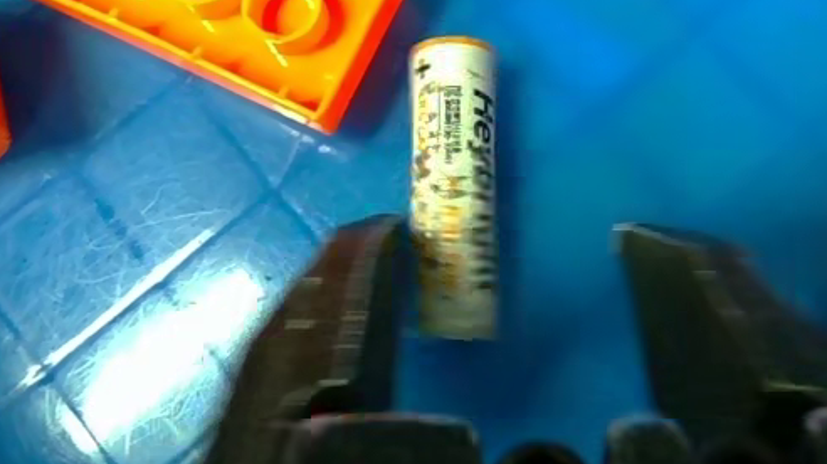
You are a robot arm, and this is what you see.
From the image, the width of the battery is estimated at 14 mm.
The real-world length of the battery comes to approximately 49 mm.
